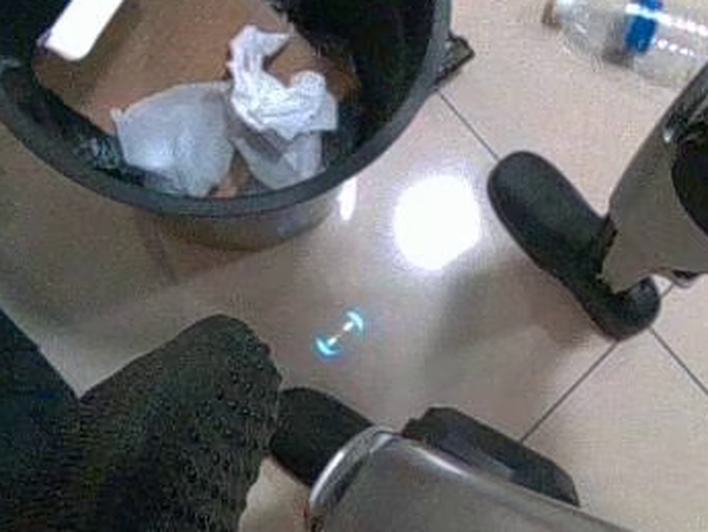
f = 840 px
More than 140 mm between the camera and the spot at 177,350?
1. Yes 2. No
2

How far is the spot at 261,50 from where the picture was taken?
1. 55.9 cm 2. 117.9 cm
1

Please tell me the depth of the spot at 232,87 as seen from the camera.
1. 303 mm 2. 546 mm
2

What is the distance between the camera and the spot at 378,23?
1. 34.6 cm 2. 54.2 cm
2

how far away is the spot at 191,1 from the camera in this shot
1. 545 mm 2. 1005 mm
1

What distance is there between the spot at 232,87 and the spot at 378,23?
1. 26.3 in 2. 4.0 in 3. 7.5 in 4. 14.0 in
2

